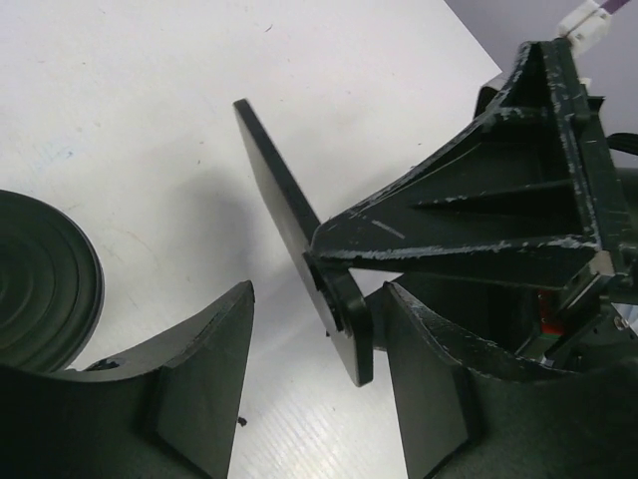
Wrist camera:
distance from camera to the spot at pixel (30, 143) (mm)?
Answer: 232 millimeters
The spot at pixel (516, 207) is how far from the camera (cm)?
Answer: 12.3 centimeters
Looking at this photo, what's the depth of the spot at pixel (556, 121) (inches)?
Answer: 5.0 inches
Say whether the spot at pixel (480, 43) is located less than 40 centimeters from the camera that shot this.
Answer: no
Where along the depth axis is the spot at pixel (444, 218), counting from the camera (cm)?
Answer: 12.8 centimeters
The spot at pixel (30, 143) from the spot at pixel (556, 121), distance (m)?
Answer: 0.274 meters
